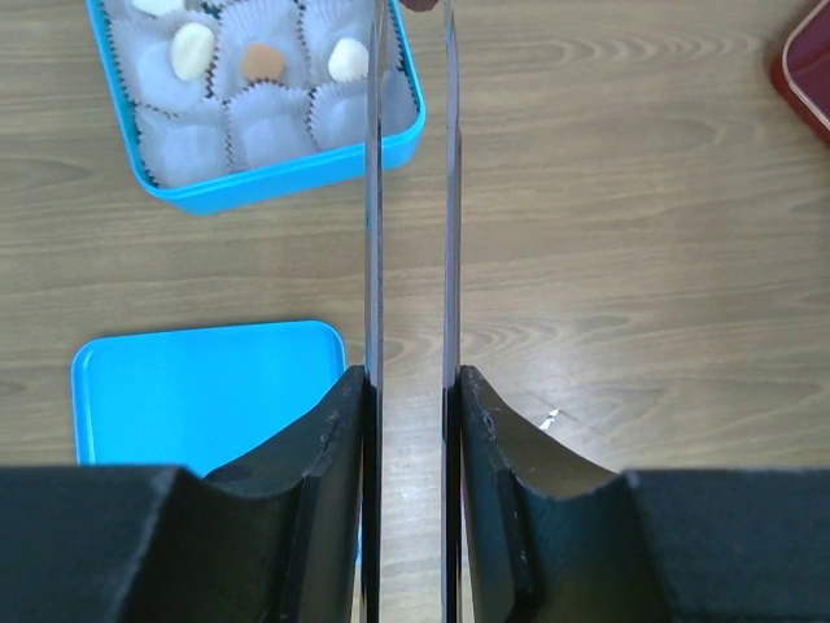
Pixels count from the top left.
Input: left or right of the gripper, the blue box at pixel <339, 165>?
Output: left
Input: Which way, and how far, should the hand shift sideways to be centered on the blue lid? I need it in centimetres. Use signs: + is right.
Output: -16.2
Input: i need the depth for the blue lid
I need it in centimetres.
Output: 35.9
Input: How far off are the gripper fingertips from the small brown chocolate at pixel <263, 64>? I need it in centimetres.
Output: 29.1
Input: how far forward along the tool axis is the blue box at pixel <339, 165> relative to the finger tips
I need it in centimetres.
Output: 20.9
